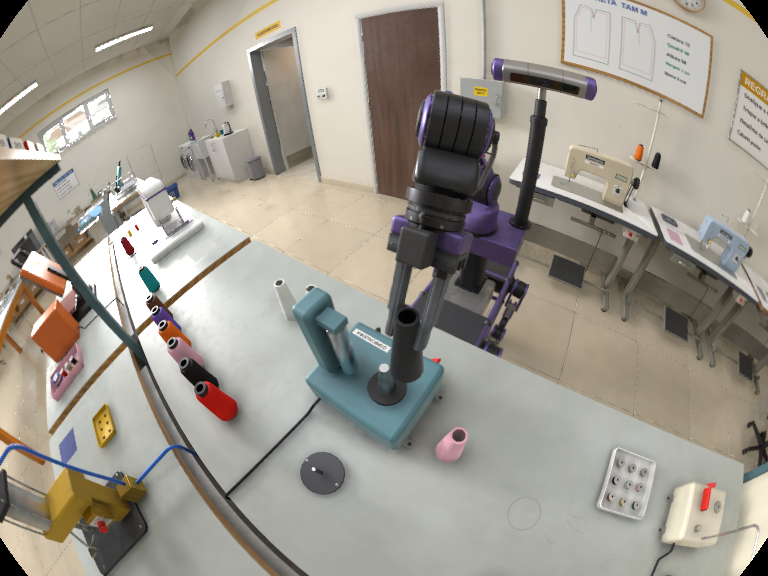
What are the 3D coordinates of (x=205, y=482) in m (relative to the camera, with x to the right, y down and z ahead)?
(-0.430, 0.468, 0.448)

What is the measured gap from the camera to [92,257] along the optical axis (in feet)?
4.15

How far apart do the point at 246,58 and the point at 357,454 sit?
466.8 centimetres

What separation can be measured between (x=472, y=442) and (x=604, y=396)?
1413 millimetres

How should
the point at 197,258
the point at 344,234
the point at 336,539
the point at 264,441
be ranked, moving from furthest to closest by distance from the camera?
the point at 344,234
the point at 197,258
the point at 264,441
the point at 336,539

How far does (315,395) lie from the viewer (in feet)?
1.80

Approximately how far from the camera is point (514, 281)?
1.25 meters

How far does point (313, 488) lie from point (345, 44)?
3200 millimetres

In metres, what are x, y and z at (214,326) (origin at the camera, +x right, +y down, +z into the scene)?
(-0.518, 0.118, 0.728)

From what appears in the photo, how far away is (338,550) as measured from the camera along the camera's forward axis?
330 millimetres

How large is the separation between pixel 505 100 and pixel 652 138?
1.16 metres

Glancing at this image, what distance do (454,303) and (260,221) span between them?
2.60 metres

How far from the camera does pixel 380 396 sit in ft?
1.51

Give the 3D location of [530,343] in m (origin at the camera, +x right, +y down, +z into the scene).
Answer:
(0.923, 0.350, 1.548)

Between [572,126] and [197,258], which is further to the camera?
[572,126]

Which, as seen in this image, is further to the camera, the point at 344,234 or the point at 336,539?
the point at 344,234

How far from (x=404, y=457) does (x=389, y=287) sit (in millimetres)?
1568

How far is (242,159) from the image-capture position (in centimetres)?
388.0

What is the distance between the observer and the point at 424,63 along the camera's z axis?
1774 millimetres

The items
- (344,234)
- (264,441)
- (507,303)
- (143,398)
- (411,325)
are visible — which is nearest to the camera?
(411,325)

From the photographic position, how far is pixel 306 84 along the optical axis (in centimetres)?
254.4

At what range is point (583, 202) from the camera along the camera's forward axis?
1304 millimetres
